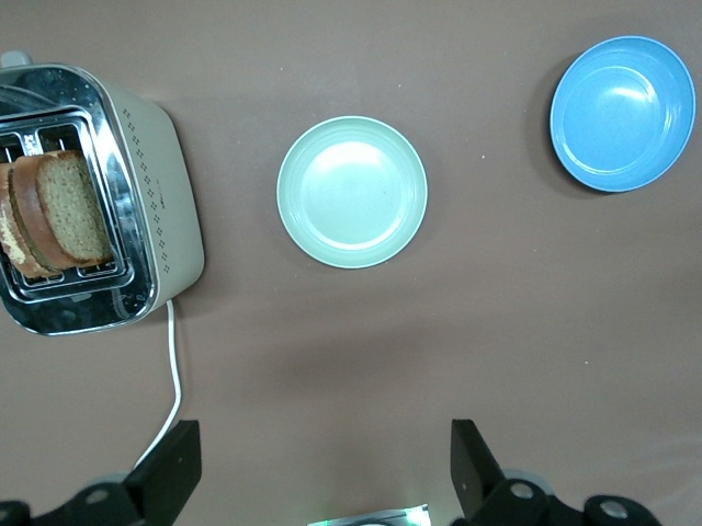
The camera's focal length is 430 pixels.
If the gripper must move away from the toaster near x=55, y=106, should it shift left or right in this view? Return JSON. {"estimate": "right"}
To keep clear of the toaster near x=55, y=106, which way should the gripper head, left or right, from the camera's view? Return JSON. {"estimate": "right"}
